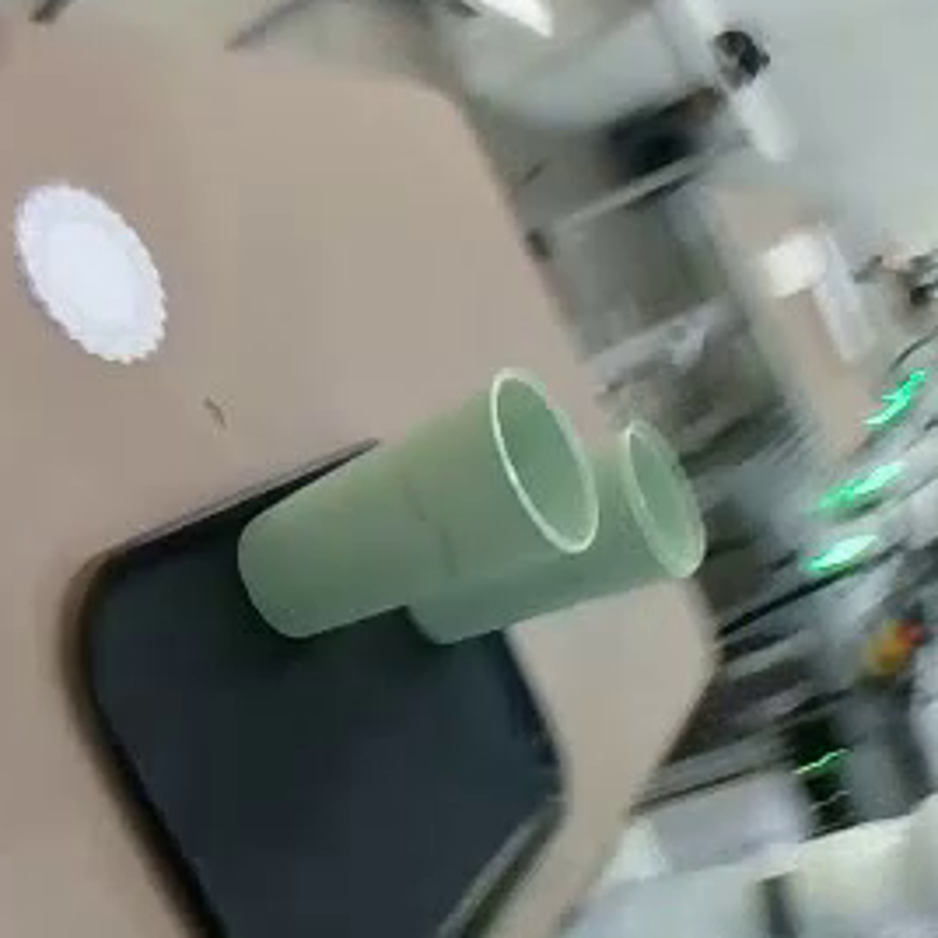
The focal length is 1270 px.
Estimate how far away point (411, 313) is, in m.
0.817
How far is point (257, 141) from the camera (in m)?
0.713
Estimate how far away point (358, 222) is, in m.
0.793
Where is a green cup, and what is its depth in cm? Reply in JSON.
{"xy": [474, 498], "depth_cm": 53.8}
